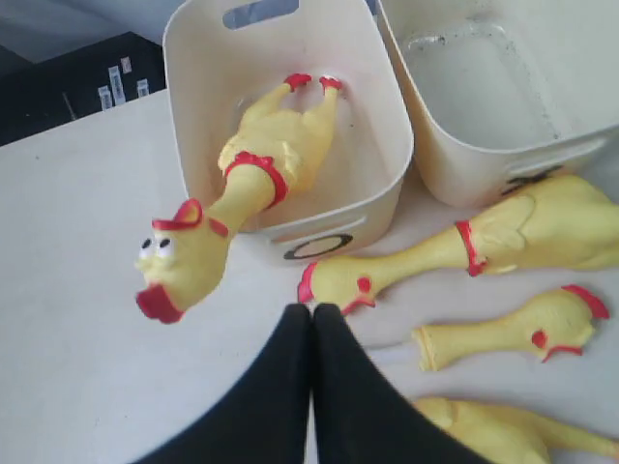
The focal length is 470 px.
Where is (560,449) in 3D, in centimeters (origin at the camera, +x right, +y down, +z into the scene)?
(20.1, 19.1, 38.3)

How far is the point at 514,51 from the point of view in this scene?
52.0cm

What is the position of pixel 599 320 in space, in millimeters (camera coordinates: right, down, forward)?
(251, 95, 415)

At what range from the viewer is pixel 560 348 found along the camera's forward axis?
39.6 centimetres

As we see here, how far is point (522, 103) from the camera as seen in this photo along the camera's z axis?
497mm

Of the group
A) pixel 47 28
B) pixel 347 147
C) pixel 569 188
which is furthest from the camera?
pixel 47 28

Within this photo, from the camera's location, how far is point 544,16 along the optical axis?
0.47m

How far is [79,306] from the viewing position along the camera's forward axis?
0.49 metres

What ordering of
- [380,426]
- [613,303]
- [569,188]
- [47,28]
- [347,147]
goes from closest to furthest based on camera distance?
[380,426] < [569,188] < [613,303] < [347,147] < [47,28]

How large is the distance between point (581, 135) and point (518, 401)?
0.728 ft

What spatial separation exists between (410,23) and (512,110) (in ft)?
0.47

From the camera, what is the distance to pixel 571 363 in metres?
0.41

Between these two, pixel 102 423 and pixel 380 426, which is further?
pixel 102 423

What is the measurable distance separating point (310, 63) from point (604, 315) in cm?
37.2

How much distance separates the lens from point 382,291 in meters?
0.45

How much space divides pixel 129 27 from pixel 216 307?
1.689 ft

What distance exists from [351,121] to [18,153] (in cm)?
39.3

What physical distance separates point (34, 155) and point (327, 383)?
23.19 inches

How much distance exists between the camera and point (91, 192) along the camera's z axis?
21.05 inches

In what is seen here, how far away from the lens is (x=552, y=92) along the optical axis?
48.1 cm

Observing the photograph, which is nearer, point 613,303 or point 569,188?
point 569,188

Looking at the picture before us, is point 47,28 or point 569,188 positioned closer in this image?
point 569,188

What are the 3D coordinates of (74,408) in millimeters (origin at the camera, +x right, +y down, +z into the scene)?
(-218, 185, 450)
